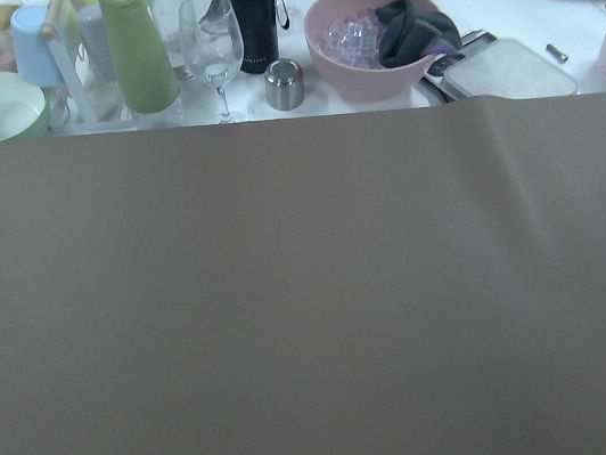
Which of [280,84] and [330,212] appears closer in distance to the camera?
[330,212]

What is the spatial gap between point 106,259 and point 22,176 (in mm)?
165

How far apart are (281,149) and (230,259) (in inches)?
5.99

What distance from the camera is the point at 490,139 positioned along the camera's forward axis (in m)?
0.61

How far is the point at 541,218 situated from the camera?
54.9 cm

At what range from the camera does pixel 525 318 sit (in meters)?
0.49

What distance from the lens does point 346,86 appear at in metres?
0.72

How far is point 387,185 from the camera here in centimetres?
57.8

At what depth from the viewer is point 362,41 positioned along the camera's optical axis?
0.76 metres

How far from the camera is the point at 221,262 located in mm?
530

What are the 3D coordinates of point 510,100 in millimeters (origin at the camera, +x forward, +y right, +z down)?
(638, 248, -151)

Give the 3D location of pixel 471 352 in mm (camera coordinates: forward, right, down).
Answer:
(472, 149, 111)

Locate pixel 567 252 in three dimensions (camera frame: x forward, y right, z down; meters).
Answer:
(0.526, 0.260, 0.025)

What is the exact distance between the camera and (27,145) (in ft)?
2.05

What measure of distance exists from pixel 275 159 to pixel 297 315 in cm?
19.4

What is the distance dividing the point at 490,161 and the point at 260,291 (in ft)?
0.97

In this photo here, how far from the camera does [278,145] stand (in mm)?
614

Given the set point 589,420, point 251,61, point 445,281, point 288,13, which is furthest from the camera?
point 288,13

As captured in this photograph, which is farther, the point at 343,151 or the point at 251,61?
the point at 251,61

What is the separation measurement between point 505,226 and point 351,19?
417 millimetres

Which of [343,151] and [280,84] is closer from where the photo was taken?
[343,151]

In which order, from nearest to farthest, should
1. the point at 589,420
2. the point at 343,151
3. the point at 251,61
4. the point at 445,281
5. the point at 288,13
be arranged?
the point at 589,420 < the point at 445,281 < the point at 343,151 < the point at 251,61 < the point at 288,13

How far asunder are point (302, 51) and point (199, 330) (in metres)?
0.53
